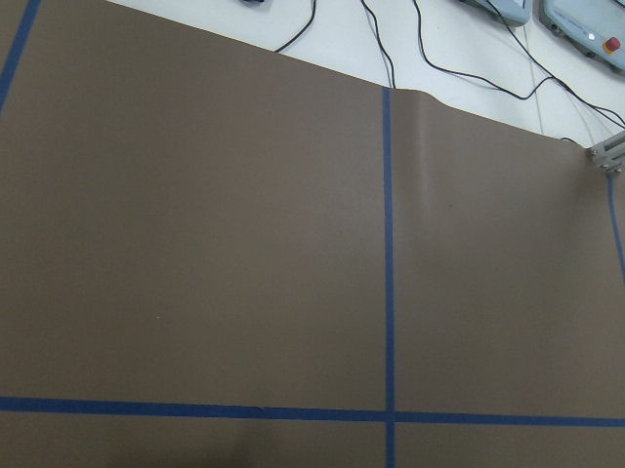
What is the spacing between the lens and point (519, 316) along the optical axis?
553mm

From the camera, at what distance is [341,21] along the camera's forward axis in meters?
0.745

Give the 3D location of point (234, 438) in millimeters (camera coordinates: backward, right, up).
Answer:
(-390, -67, -175)

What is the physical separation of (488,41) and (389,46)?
9.82 inches

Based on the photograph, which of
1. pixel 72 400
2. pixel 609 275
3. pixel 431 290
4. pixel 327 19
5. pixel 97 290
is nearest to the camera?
pixel 72 400

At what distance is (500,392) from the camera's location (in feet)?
1.672

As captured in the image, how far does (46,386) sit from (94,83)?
0.280 m

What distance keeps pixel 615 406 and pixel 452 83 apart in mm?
560

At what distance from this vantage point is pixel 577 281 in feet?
2.009

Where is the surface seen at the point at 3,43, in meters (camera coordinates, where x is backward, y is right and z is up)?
(-0.419, -0.288, 0.180)

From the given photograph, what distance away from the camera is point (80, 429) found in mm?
350

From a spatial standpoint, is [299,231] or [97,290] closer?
[97,290]

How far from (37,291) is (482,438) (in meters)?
0.455

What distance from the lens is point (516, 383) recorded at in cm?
52.1

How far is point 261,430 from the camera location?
400 millimetres

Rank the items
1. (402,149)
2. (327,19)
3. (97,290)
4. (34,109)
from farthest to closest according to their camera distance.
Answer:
(327,19), (402,149), (34,109), (97,290)

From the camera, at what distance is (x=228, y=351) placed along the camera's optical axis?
0.410 meters

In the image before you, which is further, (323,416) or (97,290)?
(323,416)

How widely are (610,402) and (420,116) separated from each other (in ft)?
1.432

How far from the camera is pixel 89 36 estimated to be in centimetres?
45.3

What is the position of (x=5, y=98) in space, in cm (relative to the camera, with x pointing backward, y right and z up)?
(-40.4, -27.5, 12.3)

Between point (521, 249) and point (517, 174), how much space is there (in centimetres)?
11.1

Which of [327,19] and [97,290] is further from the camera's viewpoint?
[327,19]
